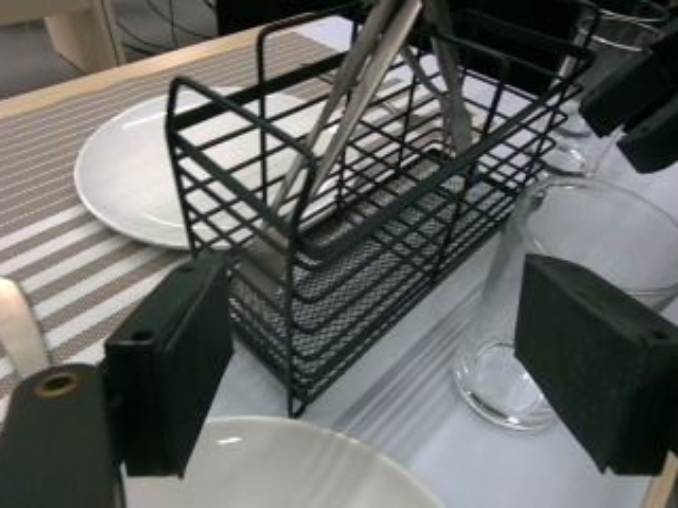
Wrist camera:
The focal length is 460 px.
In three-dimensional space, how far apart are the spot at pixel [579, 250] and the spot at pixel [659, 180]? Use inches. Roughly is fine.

~10 in

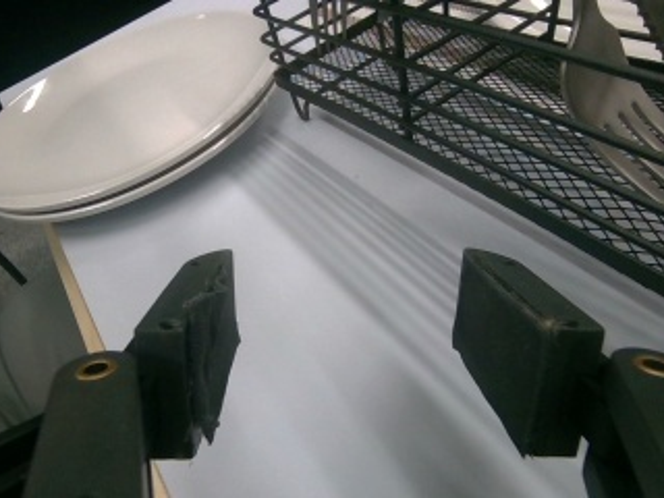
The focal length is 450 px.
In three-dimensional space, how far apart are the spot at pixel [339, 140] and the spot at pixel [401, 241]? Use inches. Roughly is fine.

~3 in

